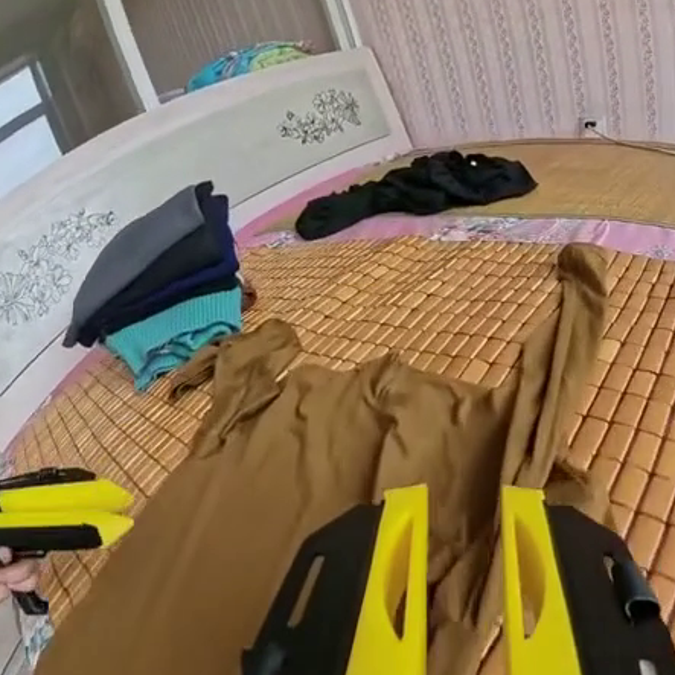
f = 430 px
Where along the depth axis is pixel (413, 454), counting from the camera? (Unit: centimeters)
35.4 centimeters.
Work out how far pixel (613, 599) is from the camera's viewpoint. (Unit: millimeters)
56 millimeters.
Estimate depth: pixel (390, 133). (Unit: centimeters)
175.5 centimeters.
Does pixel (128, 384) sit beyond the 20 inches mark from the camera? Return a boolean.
True
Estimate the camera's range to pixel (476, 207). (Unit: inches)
34.7 inches.
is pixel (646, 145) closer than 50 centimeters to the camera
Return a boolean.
False
